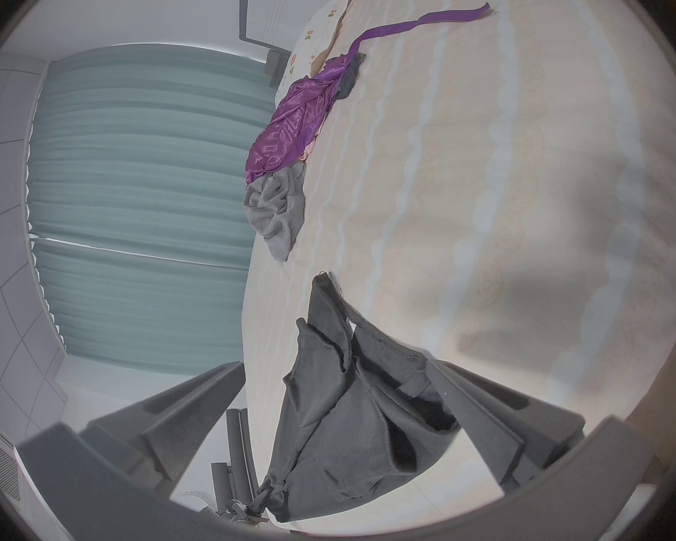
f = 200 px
So how much further back is the surface at (191,312) than the surface at (179,253), then?
24.8 centimetres
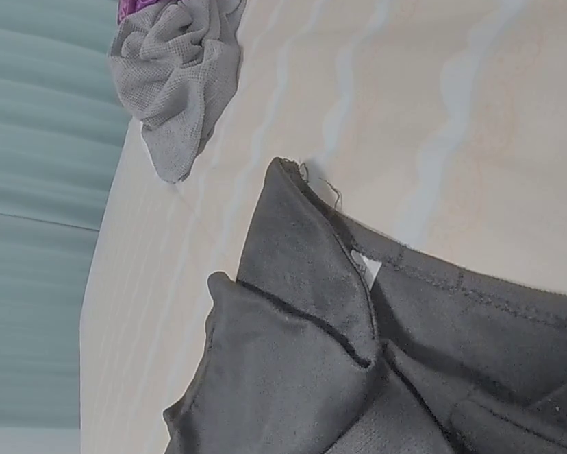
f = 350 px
So how much further back is the surface at (53,170) than the surface at (25,60), then?
21.7 centimetres
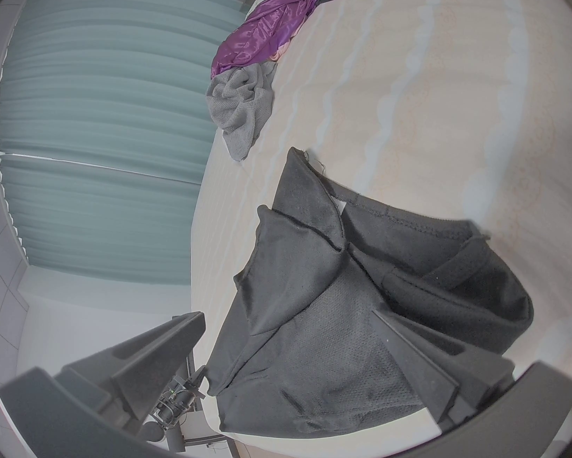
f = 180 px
So how much further back is the surface at (257,263) than the surface at (416,245), then?
14.0 centimetres
